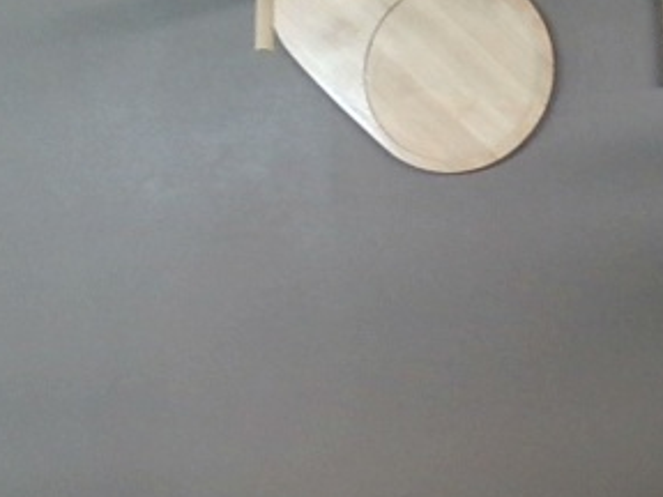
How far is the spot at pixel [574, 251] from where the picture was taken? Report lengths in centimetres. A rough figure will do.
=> 61
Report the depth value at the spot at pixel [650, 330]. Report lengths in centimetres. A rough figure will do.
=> 60
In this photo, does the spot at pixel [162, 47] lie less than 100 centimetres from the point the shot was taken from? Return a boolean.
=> True
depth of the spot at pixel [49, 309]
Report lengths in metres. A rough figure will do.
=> 0.71
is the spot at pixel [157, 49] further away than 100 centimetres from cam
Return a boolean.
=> False
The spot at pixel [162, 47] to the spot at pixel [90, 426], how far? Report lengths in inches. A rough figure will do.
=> 12
